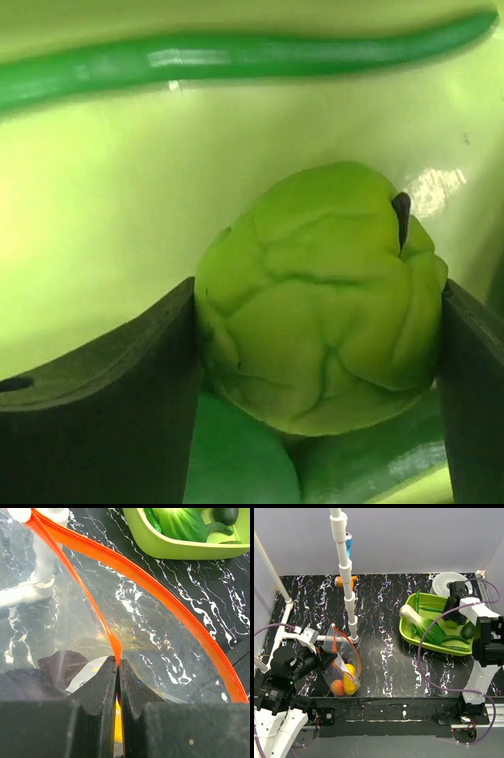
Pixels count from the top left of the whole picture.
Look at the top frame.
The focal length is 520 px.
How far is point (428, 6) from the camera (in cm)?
14.1
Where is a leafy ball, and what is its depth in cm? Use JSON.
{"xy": [317, 282], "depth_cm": 10.8}
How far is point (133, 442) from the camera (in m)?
0.09
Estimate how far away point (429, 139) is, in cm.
16.0
